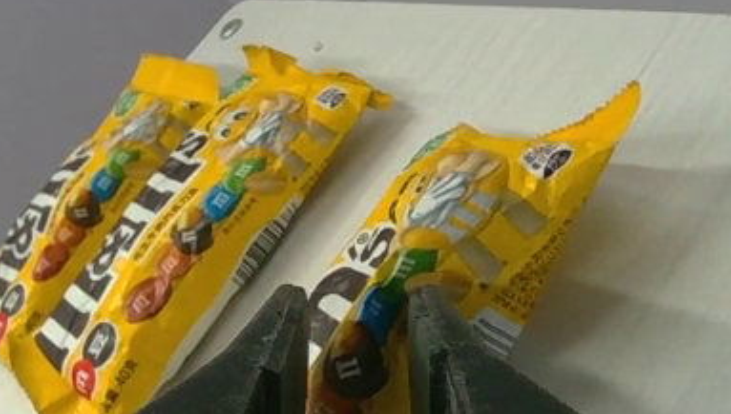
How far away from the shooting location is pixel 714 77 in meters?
0.17

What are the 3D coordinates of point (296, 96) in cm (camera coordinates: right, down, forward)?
(-2.0, -3.2, 23.9)

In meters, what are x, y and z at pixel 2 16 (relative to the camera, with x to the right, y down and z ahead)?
(-0.270, -0.142, 0.616)

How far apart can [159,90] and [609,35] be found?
17.9 cm

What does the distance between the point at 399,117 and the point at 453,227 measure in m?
0.09

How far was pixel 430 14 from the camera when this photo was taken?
0.869ft

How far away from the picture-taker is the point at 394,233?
0.16 meters

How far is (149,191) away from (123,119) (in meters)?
0.08

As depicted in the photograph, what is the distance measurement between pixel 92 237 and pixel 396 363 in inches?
6.68

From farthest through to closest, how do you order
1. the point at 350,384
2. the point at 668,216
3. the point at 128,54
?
the point at 128,54 → the point at 668,216 → the point at 350,384

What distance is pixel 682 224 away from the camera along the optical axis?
0.516ft

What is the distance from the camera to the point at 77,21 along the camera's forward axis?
2.121ft

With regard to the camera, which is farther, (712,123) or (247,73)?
(247,73)

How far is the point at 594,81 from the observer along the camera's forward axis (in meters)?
0.20

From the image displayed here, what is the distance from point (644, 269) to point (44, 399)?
0.516 feet

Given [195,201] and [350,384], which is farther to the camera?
[195,201]

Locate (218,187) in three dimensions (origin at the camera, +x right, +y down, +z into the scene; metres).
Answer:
(-0.040, -0.005, 0.225)

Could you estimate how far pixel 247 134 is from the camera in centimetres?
23.6

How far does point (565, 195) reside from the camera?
15.0cm

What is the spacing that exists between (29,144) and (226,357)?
0.59 metres

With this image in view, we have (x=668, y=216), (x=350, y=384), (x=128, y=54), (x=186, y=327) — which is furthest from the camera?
(x=128, y=54)

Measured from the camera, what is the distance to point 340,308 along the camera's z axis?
0.506 ft
